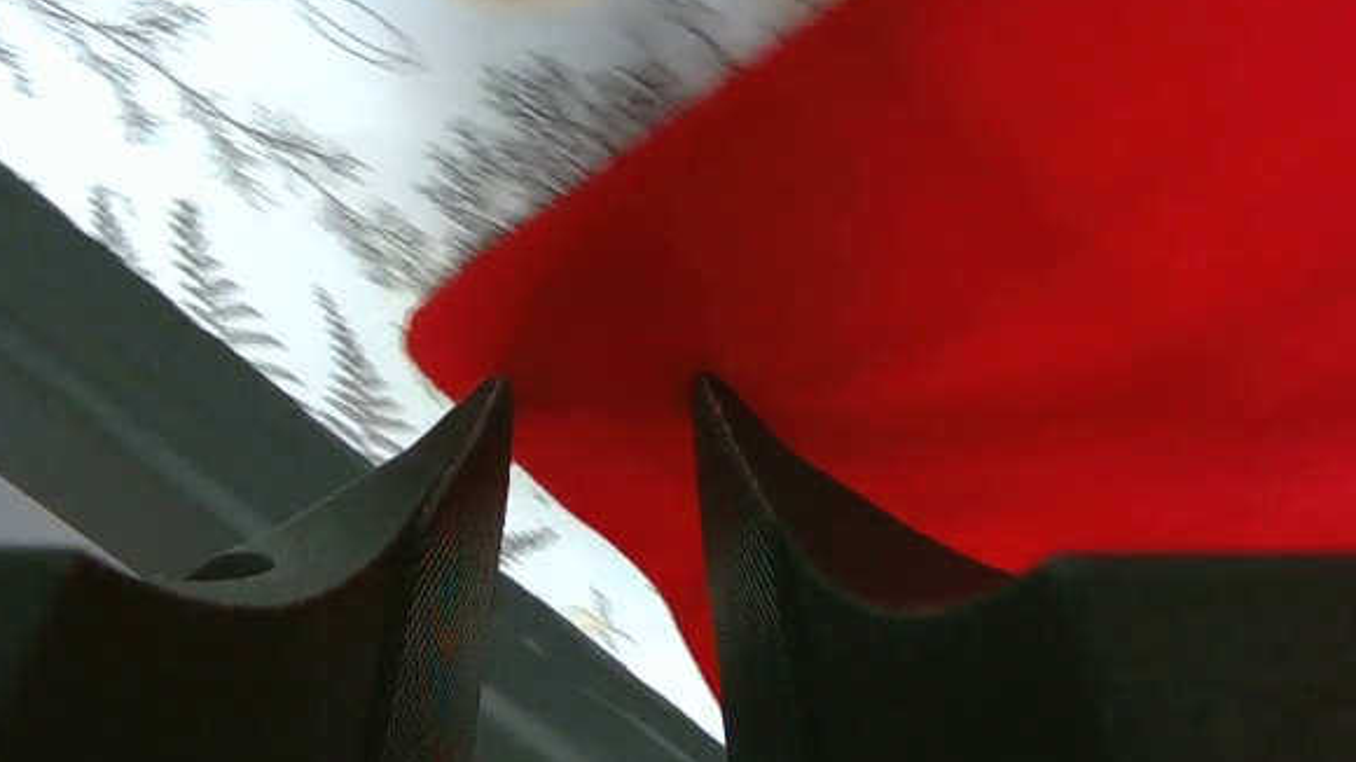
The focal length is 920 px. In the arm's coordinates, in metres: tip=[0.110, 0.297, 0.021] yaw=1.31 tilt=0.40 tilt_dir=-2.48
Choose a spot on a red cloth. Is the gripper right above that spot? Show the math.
Red cloth: at (1011, 239)
Where the gripper would land: (603, 391)
Gap right in the picture ≈ 0.053 m
Gap up in the picture ≈ 0.042 m
Picture right, in the arm's axes = (cos(yaw), sin(yaw)) = (cos(1.31), sin(1.31)) = (0.258, 0.966)
Picture up, in the arm's axes = (-sin(yaw), cos(yaw)) = (-0.966, 0.258)
Move = gap right × picture right + gap up × picture up = 0.053 × (0.258, 0.966) + 0.042 × (-0.966, 0.258) = (-0.027, 0.062) m
New position = tip + move = (0.110, 0.297) + (-0.027, 0.062) = (0.083, 0.359) m
Distance to move = √((-0.027)² + 0.062²) = 0.068 m
Lined up (within 0.02 m)? 0.068 ≥ 0.02, so no
